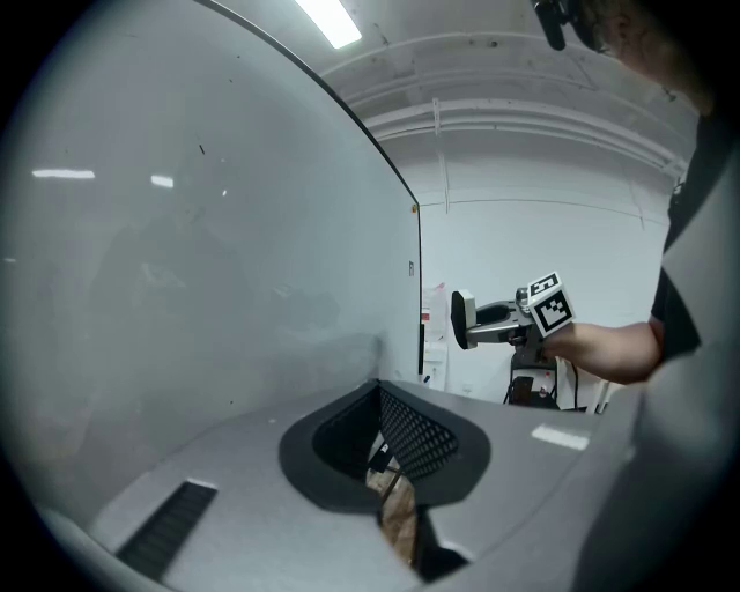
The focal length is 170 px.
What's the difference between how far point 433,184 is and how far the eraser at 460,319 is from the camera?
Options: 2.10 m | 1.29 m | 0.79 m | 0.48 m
1.29 m
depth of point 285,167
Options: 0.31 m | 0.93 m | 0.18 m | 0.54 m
0.18 m
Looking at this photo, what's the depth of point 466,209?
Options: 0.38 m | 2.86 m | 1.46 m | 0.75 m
1.46 m
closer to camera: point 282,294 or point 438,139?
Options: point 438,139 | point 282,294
point 282,294
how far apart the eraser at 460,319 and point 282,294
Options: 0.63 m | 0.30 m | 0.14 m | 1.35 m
0.30 m
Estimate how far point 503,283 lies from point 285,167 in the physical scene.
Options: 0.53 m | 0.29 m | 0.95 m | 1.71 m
1.71 m
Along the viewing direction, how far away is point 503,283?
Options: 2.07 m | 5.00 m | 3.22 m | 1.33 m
1.33 m
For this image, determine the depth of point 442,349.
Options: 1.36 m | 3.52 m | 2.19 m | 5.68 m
1.36 m
